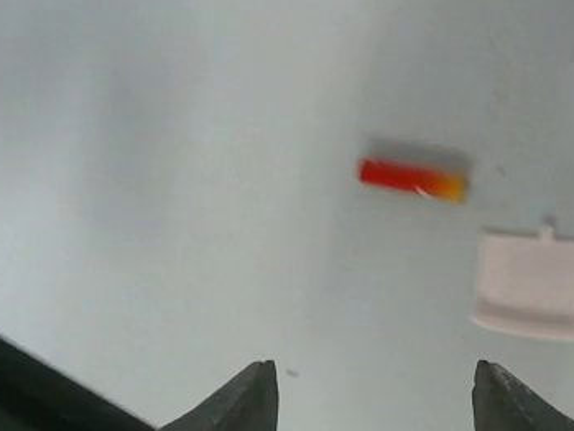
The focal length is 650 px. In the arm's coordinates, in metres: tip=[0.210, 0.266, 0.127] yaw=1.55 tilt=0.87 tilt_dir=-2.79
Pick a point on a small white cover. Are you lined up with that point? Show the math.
Small white cover: at (545, 287)
Going straight down, the gripper lands at: (490, 320)
Gap right in the picture ~ 0.021 m
Gap up in the picture ~ 0.013 m
Picture right, in the arm's axes = (cos(yaw), sin(yaw)) = (cos(1.55), sin(1.55)) = (0.021, 1.000)
Picture up, in the arm's axes = (-sin(yaw), cos(yaw)) = (-1.000, 0.021)
Move = gap right * picture right + gap up * picture up = 0.021 * (0.021, 1.000) + 0.013 * (-1.000, 0.021) = (-0.013, 0.021) m
New position = tip + move = (0.210, 0.266) + (-0.013, 0.021) = (0.197, 0.287) m
Length of the move = sqrt((-0.013)**2 + 0.021**2) = 0.025 m
Lined up (within 0.02 m)? 0.025 >= 0.02, so no
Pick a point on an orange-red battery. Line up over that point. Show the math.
Orange-red battery: at (446, 185)
Going straight down, the gripper lands at: (490, 320)
Gap right in the picture ~ -0.014 m
Gap up in the picture ~ 0.052 m
Picture right, in the arm's axes = (cos(yaw), sin(yaw)) = (cos(1.55), sin(1.55)) = (0.021, 1.000)
Picture up, in the arm's axes = (-sin(yaw), cos(yaw)) = (-1.000, 0.021)
Move = gap right * picture right + gap up * picture up = -0.014 * (0.021, 1.000) + 0.052 * (-1.000, 0.021) = (-0.052, -0.013) m
New position = tip + move = (0.210, 0.266) + (-0.052, -0.013) = (0.158, 0.253) m
Length of the move = sqrt((-0.052)**2 + (-0.013)**2) = 0.054 m
Lined up to begin with (within 0.02 m)? 0.054 >= 0.02, so no
